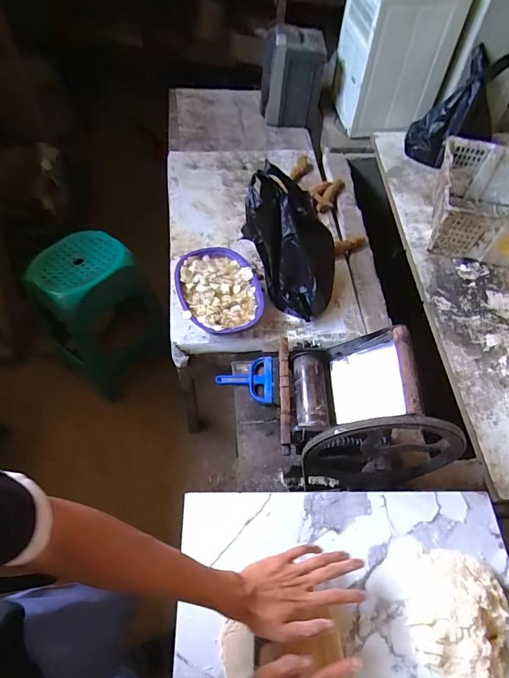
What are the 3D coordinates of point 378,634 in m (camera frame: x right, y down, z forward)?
(0.170, 0.409, 0.464)

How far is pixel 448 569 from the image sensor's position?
49.9 cm

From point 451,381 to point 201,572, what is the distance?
33.25 inches

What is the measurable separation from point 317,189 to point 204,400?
2.867ft

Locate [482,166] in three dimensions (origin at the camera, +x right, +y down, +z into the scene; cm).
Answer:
(74.4, -53.2, 143.5)

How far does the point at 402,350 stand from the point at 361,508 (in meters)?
0.270

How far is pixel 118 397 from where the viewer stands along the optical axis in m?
1.650

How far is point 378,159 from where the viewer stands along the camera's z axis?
1.655 m

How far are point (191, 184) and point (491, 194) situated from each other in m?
1.048

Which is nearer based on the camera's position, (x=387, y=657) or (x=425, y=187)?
(x=387, y=657)

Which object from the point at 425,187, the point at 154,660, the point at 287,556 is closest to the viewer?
the point at 287,556

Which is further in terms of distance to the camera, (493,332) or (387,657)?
(493,332)

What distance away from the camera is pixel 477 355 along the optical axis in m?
1.068

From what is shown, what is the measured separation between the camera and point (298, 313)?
1145 millimetres

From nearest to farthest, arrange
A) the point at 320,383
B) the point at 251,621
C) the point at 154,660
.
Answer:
the point at 251,621 < the point at 320,383 < the point at 154,660

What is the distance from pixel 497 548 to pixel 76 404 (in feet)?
5.021

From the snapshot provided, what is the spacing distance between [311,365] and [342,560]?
35.8cm

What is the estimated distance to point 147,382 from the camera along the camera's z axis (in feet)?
5.494

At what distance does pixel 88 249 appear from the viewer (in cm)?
137.3

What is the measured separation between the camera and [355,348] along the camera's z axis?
74.5 cm

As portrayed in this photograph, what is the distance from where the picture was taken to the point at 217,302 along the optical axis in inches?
43.19

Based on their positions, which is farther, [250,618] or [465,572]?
[465,572]

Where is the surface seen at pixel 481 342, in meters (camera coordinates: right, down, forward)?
(0.621, 0.026, 1.098)
